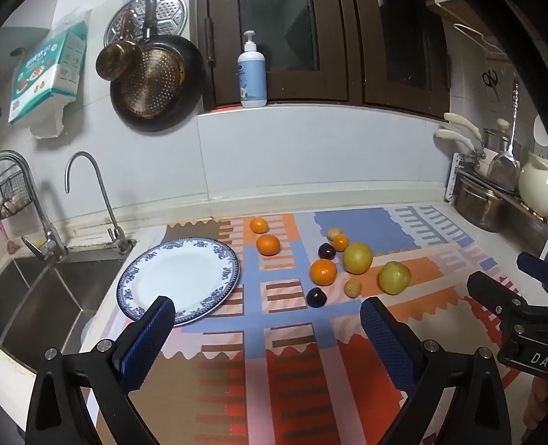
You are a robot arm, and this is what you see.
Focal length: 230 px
Prompt: does the soap bottle at x=252, y=74 exceed 70 centimetres in distance from the camera
Reply YES or NO.
Response: NO

Prompt: Find the depth of pixel x=226, y=179.
Response: The camera is 50.8 centimetres from pixel x=226, y=179.

Prompt: Which is at less depth: pixel x=263, y=268 or pixel x=422, y=305?
Response: pixel x=422, y=305

Prompt: At what distance from the camera does pixel x=104, y=309 appear?
Response: It's about 27.8 centimetres away.

Prompt: Tell me the distance between the soap bottle at x=252, y=74 and the blue-rimmed white plate at x=181, y=279.
Response: Best guess: 42.9 centimetres.

Prompt: Need to know the nearer one: the blue-rimmed white plate at x=181, y=279 or pixel x=149, y=334.
Response: Looks like pixel x=149, y=334.

Prompt: Which is farther away in this picture, pixel x=223, y=130 or pixel x=386, y=160?
Response: Pixel x=386, y=160 lies farther out.

Prompt: I need the actual distance from pixel x=104, y=309 to pixel x=149, y=334, not the on-screen one.
Response: It comes to 32.6 centimetres.

